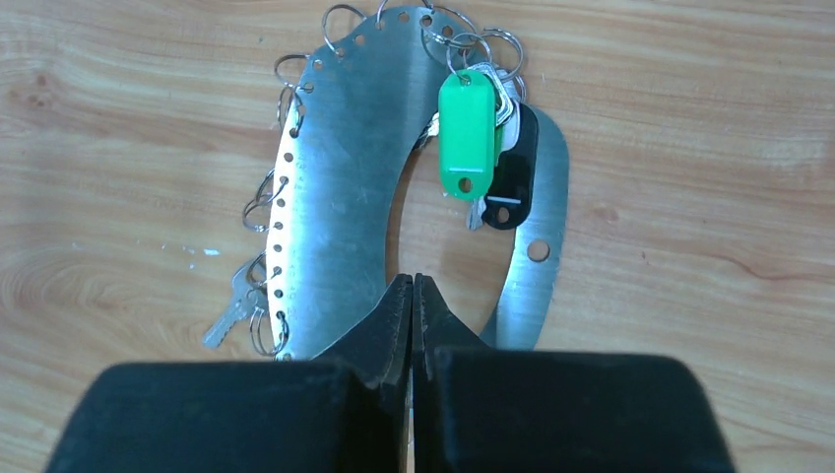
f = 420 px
After mirroring the image top-to-bottom, is the silver key located at (247, 298) on the right or left side?
(A) right
(B) left
B
Is this statement false or true: the green tag located at (468, 93) is not to the right of the silver key located at (247, 298)?
(A) false
(B) true
A
